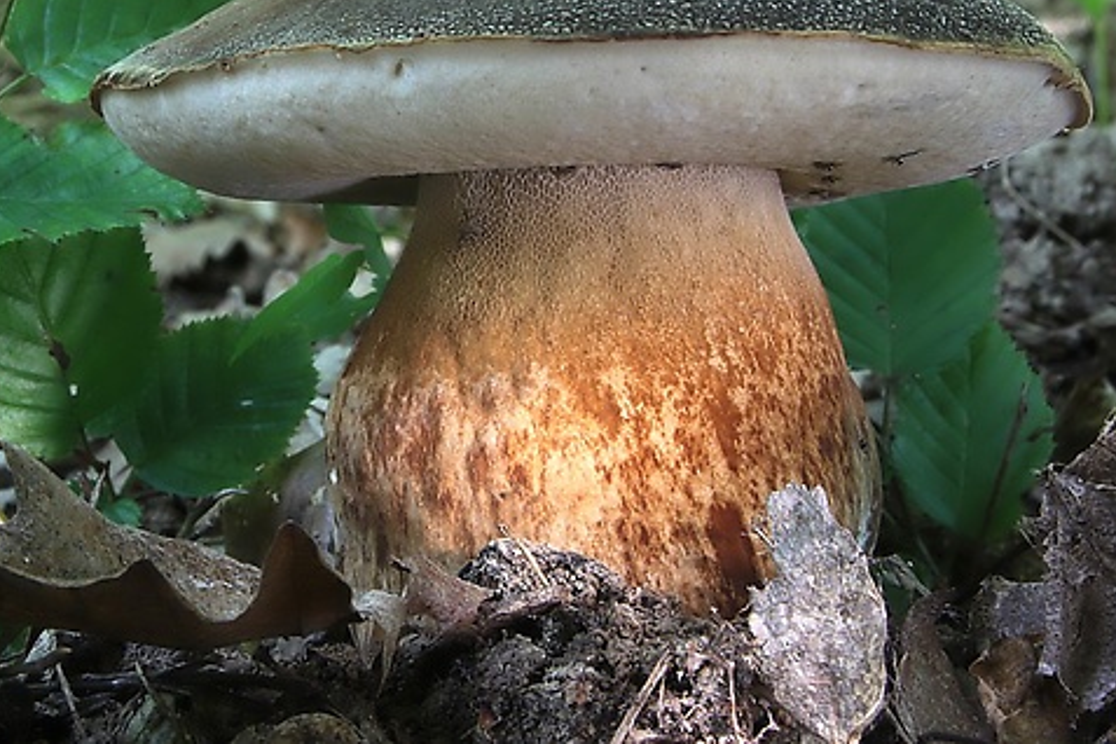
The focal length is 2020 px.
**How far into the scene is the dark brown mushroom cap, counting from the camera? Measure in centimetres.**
23.9 centimeters

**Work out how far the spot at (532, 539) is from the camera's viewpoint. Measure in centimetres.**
27.2 centimeters

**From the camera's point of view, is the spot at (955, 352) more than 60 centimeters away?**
Nope

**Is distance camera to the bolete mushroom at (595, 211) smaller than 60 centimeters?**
Yep

